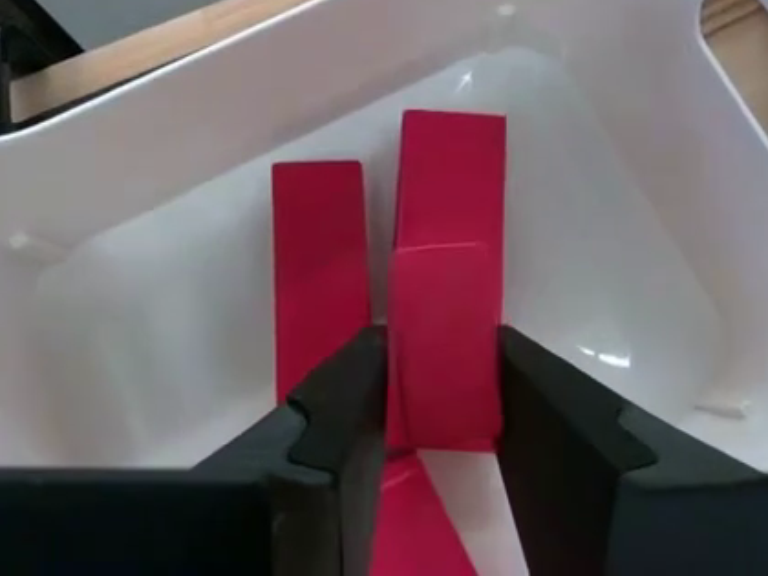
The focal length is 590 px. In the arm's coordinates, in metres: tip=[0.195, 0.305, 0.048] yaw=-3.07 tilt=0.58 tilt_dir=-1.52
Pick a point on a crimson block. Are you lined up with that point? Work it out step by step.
Crimson block: pixel (447, 313)
Going straight down, the gripper lands at: (446, 355)
Gap right in the picture ≈ -0.002 m
Gap up in the picture ≈ 0.006 m
Picture right, in the arm's axes = (cos(yaw), sin(yaw)) = (cos(-3.07), sin(-3.07)) = (-0.997, -0.072)
Picture up, in the arm's axes = (-sin(yaw), cos(yaw)) = (0.072, -0.997)
Move = gap right * picture right + gap up * picture up = -0.002 * (-0.997, -0.072) + 0.006 * (0.072, -0.997) = (0.002, -0.006) m
Target = tip + move = (0.195, 0.305) + (0.002, -0.006) = (0.197, 0.299) m
Length of the move = sqrt(0.002^2 + (-0.006)^2) = 0.006 m
Lined up (within 0.02 m)? 0.006 < 0.02, so yes
